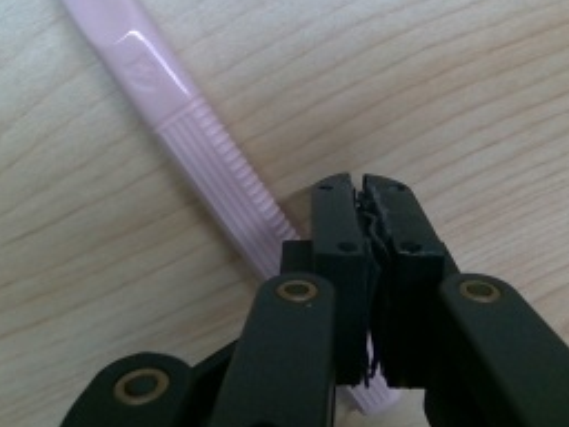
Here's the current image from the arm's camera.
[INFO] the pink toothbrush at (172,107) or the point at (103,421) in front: the point at (103,421)
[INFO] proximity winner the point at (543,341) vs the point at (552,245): the point at (543,341)
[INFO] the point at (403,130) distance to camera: 11 centimetres
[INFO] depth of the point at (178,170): 10 centimetres
